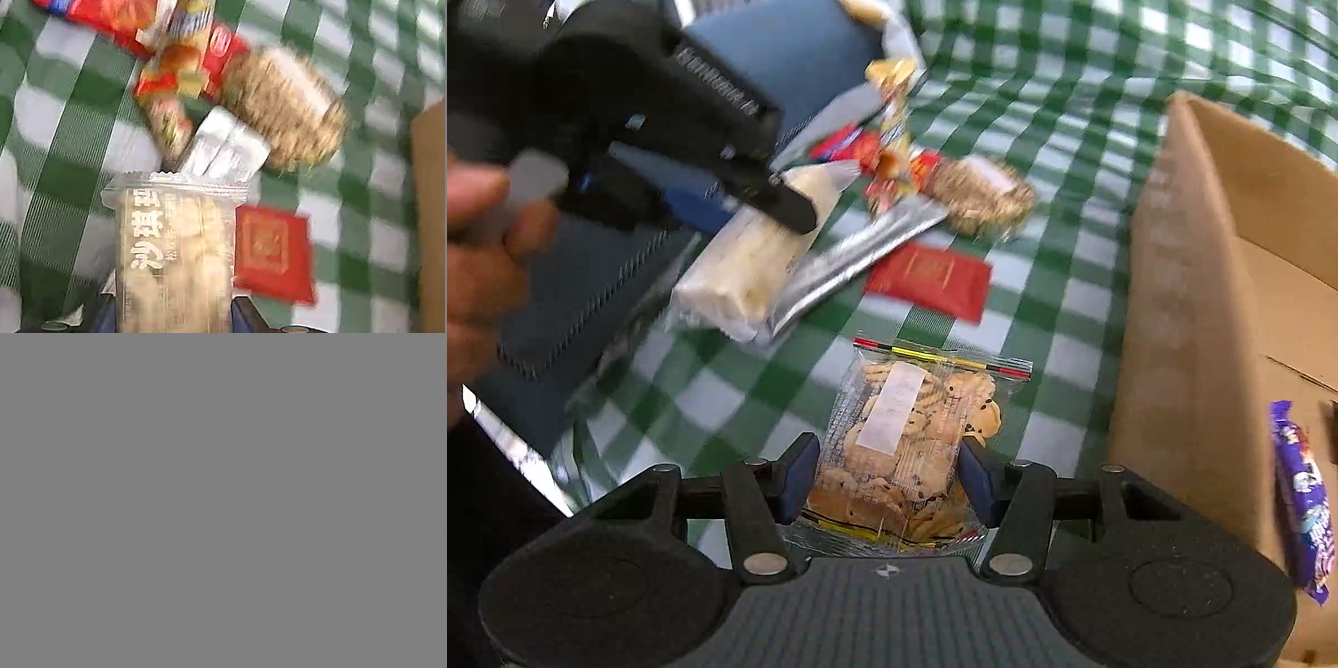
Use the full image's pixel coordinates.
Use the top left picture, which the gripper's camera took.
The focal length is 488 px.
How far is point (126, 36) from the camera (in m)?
0.28
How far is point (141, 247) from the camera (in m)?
0.15
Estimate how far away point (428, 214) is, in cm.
32.2
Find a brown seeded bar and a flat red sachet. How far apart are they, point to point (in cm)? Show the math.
Brown seeded bar: at (288, 113), depth ≈ 28.6 cm
Flat red sachet: at (275, 254), depth ≈ 26.0 cm
Gap across the image ≈ 8.2 cm
Depth gap = 28.6 - 26.0 = 2.6 cm
Distance = sqrt(gap across the image^2 + depth gap^2) = sqrt(8.2^2 + 2.6^2) = 8.6 cm
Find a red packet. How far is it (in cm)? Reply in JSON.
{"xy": [117, 2], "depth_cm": 28.7}
